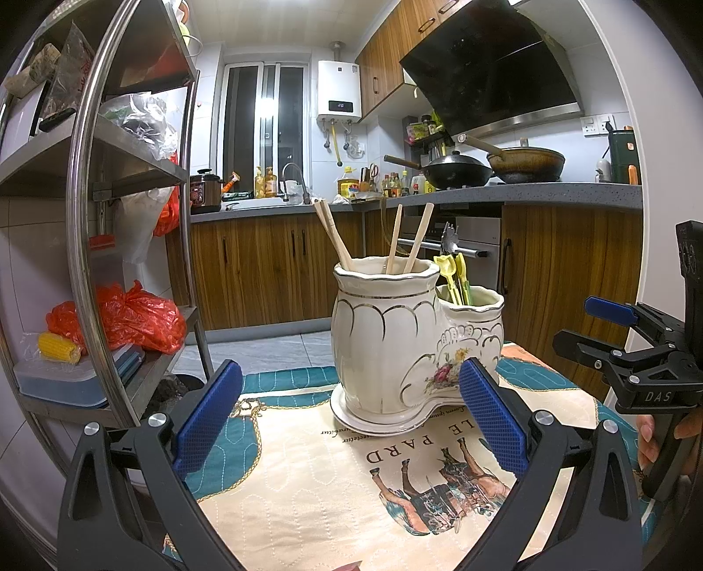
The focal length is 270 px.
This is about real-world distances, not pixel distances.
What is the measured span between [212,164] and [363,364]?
2135 millimetres

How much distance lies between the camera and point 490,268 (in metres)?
0.70

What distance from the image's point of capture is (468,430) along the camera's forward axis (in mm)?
218

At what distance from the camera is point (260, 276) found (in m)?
1.53

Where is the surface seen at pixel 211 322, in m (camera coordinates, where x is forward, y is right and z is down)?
(1.495, -0.828, 0.208)

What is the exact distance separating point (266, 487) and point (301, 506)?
0.03 metres

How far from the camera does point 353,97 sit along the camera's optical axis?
177.2cm

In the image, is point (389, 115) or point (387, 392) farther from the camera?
point (389, 115)

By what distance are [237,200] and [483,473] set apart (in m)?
2.16

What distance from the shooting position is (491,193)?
61.9 centimetres

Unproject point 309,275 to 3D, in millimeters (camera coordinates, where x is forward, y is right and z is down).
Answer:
(1611, -228, -77)

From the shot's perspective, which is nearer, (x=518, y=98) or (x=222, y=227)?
(x=518, y=98)

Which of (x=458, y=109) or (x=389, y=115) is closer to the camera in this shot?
(x=458, y=109)

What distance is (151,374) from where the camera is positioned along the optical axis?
0.39 m

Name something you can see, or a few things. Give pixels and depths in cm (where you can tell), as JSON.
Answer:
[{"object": "steel shelf rack", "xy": [82, 228]}, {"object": "horse", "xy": [426, 504], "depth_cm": 14.4}]

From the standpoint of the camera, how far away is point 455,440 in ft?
0.68

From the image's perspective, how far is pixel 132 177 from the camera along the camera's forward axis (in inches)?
19.11

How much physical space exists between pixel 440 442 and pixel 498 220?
632 mm
